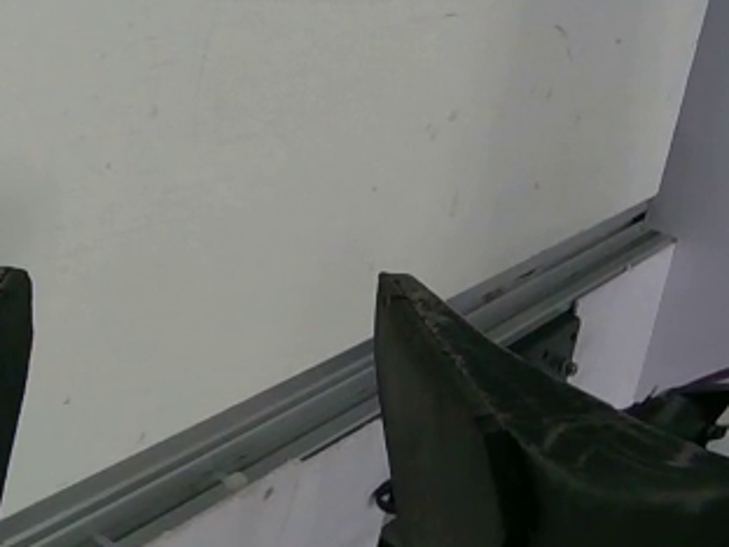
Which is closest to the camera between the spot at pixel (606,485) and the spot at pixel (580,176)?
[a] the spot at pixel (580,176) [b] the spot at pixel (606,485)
[b]
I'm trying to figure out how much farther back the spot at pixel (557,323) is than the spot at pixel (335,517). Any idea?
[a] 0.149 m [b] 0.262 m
[a]
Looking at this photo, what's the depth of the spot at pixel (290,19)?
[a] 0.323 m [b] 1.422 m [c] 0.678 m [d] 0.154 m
[a]
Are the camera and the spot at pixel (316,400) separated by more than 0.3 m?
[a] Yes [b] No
[a]
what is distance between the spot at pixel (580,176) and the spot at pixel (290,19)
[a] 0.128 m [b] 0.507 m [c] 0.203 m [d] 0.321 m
[d]
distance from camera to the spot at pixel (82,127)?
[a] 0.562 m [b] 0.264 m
[b]
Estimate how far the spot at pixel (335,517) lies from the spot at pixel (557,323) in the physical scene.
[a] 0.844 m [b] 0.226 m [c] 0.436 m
[b]
